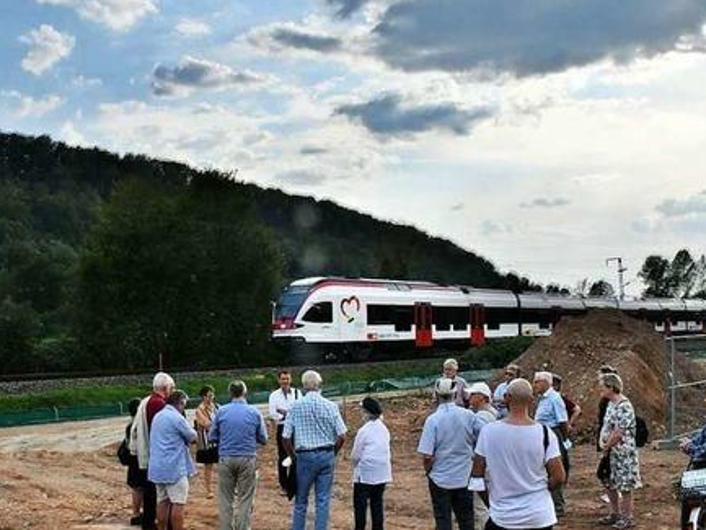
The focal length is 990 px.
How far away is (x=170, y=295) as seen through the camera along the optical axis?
1796 inches

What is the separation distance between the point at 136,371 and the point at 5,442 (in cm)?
1553

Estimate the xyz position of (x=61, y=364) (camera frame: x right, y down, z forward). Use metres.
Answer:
(-12.00, 4.10, 41.67)

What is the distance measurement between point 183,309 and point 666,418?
28717 mm

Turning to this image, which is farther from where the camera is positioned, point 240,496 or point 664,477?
point 664,477

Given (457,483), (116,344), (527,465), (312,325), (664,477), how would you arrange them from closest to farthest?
(527,465), (457,483), (664,477), (312,325), (116,344)

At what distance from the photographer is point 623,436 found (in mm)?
10305

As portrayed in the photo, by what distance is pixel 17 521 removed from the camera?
1242 cm

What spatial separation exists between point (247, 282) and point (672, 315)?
994 inches

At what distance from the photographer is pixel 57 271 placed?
7367 centimetres

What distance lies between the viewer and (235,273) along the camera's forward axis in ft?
156

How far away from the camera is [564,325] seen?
1039 inches

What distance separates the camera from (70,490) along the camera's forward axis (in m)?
15.7

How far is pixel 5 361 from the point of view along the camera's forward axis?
39.0 m

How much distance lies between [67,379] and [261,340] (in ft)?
51.4

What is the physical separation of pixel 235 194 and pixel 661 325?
24.8 meters

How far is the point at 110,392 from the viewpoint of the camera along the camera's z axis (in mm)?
29028

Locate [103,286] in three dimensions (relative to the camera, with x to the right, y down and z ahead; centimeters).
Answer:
(-1119, 96, 4535)

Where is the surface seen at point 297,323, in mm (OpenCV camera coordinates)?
(-1982, 2111, 35805)

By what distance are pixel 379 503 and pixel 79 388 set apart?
20.7 m

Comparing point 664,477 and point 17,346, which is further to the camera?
point 17,346

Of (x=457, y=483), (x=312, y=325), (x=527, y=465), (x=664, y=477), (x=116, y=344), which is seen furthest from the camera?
(x=116, y=344)

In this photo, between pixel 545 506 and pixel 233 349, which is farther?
pixel 233 349
